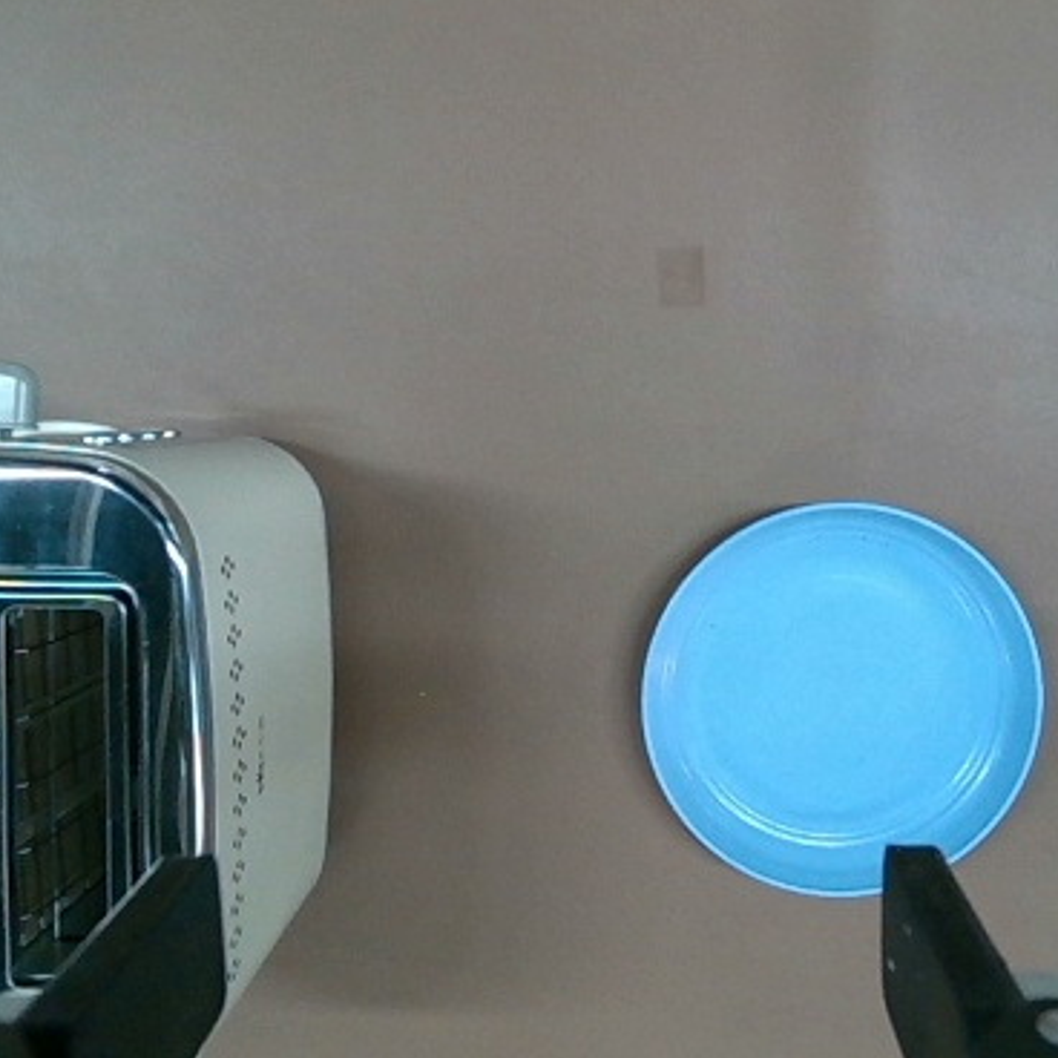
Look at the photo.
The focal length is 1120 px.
Facing the same way as the lens, would the toaster be off to your right or left?
A) right B) left
B
Is a small rightward camera yaw a good way to centre the toaster?
A) yes B) no
B
